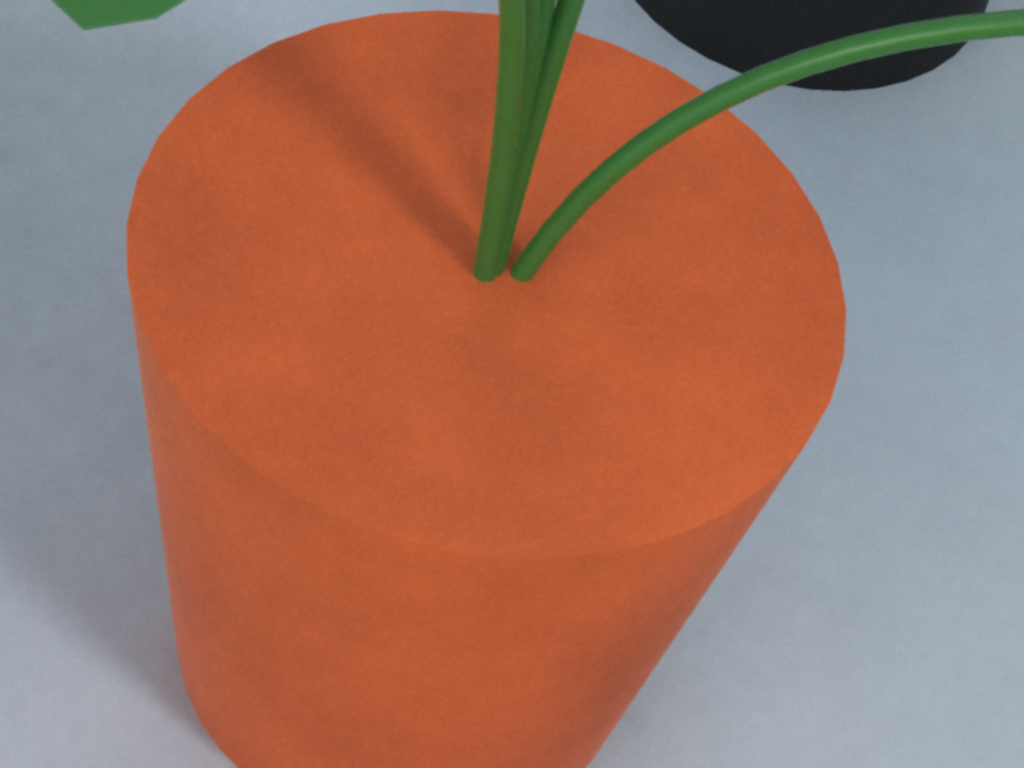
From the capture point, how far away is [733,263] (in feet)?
1.917

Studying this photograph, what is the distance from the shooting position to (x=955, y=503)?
0.699 metres

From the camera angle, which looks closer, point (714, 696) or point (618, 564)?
point (618, 564)

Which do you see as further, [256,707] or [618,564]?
[256,707]

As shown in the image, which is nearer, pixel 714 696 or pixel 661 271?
pixel 661 271

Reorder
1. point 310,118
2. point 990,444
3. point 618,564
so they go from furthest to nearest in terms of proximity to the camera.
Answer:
point 990,444, point 310,118, point 618,564

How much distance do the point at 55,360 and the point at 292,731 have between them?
115mm

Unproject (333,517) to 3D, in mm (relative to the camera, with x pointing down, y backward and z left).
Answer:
(20, -538, 27)

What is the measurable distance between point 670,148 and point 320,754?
4.69 inches

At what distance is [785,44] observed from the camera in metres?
0.759

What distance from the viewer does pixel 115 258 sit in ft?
2.312

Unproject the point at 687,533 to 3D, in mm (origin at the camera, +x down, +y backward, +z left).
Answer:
(23, -548, -27)

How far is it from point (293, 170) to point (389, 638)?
0.079m

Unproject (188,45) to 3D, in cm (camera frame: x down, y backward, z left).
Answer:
(-7.1, -74.6, 6.8)

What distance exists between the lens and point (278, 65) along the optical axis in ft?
1.957

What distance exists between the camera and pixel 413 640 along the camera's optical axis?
1.848 feet

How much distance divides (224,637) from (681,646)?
0.106 m

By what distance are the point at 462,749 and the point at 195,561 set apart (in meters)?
0.055

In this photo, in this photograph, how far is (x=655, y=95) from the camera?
1.990 feet

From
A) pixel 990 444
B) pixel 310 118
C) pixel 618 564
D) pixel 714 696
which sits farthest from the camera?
pixel 990 444

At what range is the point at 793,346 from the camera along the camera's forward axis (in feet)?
1.885

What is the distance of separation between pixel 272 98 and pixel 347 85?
13 mm

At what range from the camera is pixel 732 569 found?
68.0 cm
